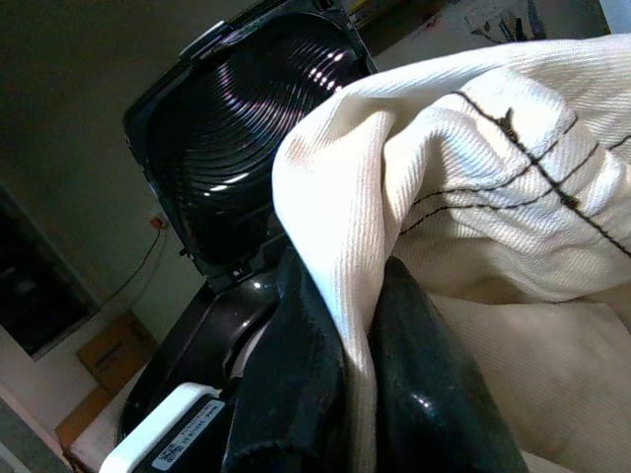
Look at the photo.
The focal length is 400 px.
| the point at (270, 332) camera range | 6 centimeters. |
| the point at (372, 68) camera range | 60 centimeters. |
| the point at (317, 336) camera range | 6 centimeters. |
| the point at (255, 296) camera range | 74 centimeters. |
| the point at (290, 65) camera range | 62 centimeters. |
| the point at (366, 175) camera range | 7 centimeters. |
